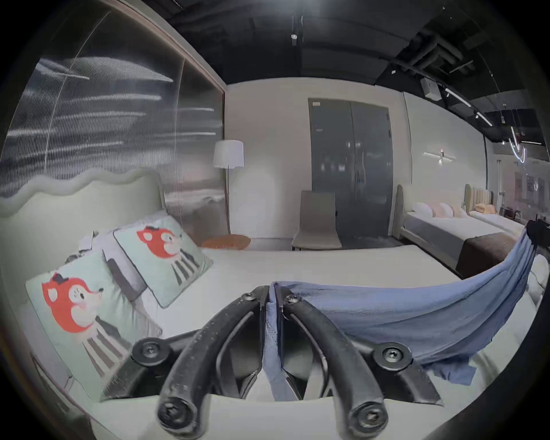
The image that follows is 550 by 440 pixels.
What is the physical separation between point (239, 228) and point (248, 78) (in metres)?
2.629

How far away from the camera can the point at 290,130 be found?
2253 millimetres

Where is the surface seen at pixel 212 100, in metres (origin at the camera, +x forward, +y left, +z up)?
(1.872, 0.940, 1.770)

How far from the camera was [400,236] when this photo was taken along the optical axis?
2.254m

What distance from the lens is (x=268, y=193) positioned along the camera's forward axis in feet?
8.164

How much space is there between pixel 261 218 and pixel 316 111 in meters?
1.943

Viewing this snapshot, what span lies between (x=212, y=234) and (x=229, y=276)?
143.0 cm

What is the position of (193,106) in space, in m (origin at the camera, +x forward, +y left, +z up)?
(1.471, 0.976, 1.345)

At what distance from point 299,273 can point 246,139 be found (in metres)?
2.249

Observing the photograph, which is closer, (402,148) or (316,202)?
(316,202)

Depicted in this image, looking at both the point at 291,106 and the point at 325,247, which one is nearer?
the point at 325,247

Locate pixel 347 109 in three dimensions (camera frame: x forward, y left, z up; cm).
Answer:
(207.3, -115.0, 177.1)

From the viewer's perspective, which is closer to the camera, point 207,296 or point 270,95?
point 207,296

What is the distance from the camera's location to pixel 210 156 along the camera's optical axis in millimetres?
2013

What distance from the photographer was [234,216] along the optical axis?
102.22 inches

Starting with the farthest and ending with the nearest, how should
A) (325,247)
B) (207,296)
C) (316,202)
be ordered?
(316,202) > (325,247) > (207,296)

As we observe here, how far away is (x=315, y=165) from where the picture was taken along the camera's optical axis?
2.355 metres

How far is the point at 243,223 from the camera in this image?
261.7 centimetres

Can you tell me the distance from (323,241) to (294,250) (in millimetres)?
271

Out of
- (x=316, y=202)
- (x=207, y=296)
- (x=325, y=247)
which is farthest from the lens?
(x=316, y=202)

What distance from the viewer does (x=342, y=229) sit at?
8.420 ft

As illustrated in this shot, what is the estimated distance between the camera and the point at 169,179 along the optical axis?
1250 millimetres

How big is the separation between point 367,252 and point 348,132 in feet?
6.821
